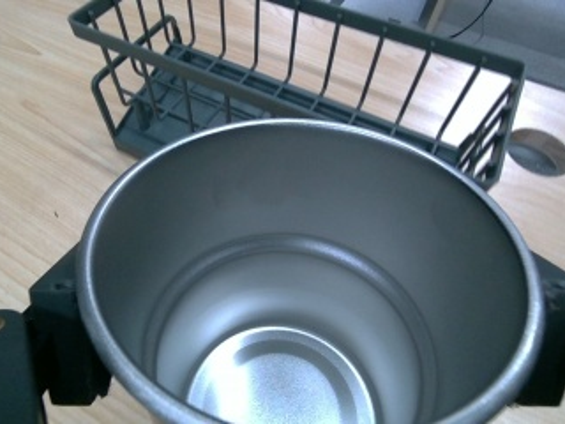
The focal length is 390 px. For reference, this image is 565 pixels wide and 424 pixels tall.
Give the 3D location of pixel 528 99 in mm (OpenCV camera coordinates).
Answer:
(213, -97, 346)

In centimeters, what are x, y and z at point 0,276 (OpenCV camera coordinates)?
(-17.8, 4.1, 22.9)

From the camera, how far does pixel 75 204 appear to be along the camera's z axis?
10.22 inches

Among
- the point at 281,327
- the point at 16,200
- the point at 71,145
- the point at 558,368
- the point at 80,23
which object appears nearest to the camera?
the point at 558,368

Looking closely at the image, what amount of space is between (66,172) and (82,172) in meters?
0.012

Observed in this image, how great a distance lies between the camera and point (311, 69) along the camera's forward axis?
0.353 m

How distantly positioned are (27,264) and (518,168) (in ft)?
1.168

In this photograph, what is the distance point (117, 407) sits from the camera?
0.646 ft

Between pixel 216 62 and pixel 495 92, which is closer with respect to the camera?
pixel 216 62

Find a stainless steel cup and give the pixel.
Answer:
(309, 283)

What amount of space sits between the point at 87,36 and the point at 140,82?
0.127 metres

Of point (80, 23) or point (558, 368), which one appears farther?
point (80, 23)

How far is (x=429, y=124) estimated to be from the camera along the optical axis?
32.3 centimetres

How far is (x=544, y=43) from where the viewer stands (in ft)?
4.965

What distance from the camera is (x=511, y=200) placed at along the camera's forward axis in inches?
11.29

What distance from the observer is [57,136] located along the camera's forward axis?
291mm

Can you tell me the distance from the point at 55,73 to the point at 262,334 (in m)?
0.331

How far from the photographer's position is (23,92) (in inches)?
12.42

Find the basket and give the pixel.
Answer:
(295, 80)
